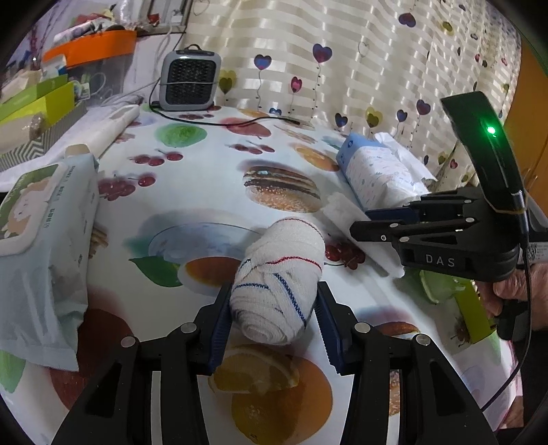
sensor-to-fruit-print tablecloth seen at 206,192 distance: 20 cm
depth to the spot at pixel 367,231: 17 cm
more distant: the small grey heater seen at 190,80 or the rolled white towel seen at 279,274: The small grey heater
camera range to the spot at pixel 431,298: 18 cm
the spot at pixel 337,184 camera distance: 29 cm
